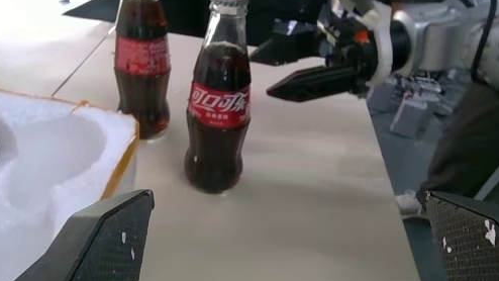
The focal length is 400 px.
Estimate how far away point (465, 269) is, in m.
0.084
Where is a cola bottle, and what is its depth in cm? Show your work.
Position in the image: (141, 66)
Edges: (116, 43), (167, 43)
Size in the image = 167 − 116 = 51 px
Physical size ≈ 4.7 cm
Distance from the camera = focal length × physical size ÷ size in the image = 400 × 4.7 ÷ 51 = 36.9 cm
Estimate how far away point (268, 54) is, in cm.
42.8
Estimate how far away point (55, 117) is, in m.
0.266
